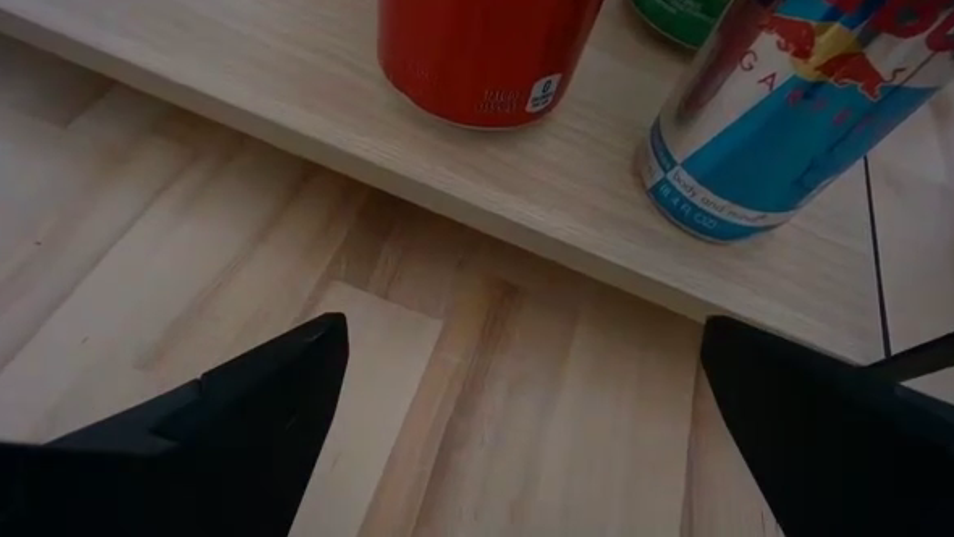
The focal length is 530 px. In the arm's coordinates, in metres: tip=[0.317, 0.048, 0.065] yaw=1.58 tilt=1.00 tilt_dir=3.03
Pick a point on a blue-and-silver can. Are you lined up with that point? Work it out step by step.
Blue-and-silver can: at (772, 109)
Where the gripper would land if it went straight down: (474, 441)
Error right in the picture ~ 0.055 m
Error up in the picture ~ 0.053 m
Picture right, in the arm's axes = (cos(yaw), sin(yaw)) = (cos(1.58), sin(1.58)) = (-0.009, 1.000)
Picture up, in the arm's axes = (-sin(yaw), cos(yaw)) = (-1.000, -0.009)
Move = error right * picture right + error up * picture up = 0.055 * (-0.009, 1.000) + 0.053 * (-1.000, -0.009) = (-0.053, 0.055) m
Target = tip + move = (0.317, 0.048) + (-0.053, 0.055) = (0.264, 0.103) m
Length of the move = sqrt((-0.053)**2 + 0.055**2) = 0.076 m
Lined up (within 0.02 m)? 0.076 >= 0.02, so no
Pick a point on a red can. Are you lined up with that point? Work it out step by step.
Red can: at (489, 36)
Where the gripper would land if it went straight down: (474, 441)
Error right in the picture ~ -0.013 m, ignoring height (the point only appears right of the landing spot because of the viewpoint)
Error up in the picture ~ 0.075 m
Picture right, in the arm's axes = (cos(yaw), sin(yaw)) = (cos(1.58), sin(1.58)) = (-0.009, 1.000)
Picture up, in the arm's axes = (-sin(yaw), cos(yaw)) = (-1.000, -0.009)
Move = error right * picture right + error up * picture up = -0.013 * (-0.009, 1.000) + 0.075 * (-1.000, -0.009) = (-0.075, -0.014) m
Target = tip + move = (0.317, 0.048) + (-0.075, -0.014) = (0.242, 0.034) m
Length of the move = sqrt((-0.075)**2 + (-0.014)**2) = 0.076 m
Lined up (within 0.02 m)? 0.076 >= 0.02, so no
